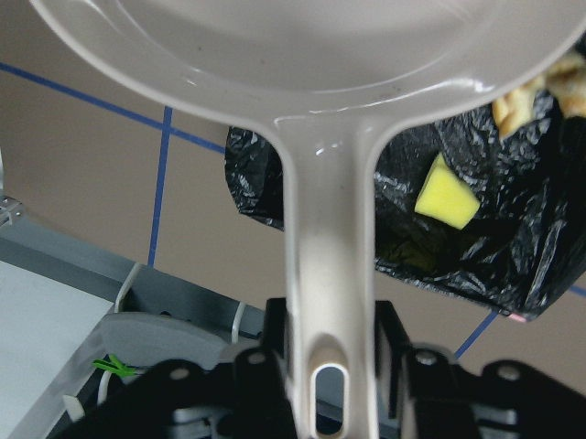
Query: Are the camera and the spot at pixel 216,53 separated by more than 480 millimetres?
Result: nope
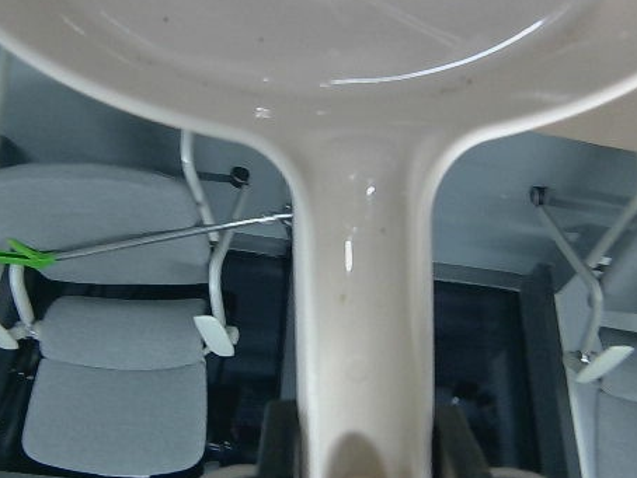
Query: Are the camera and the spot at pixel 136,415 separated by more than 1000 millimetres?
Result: yep
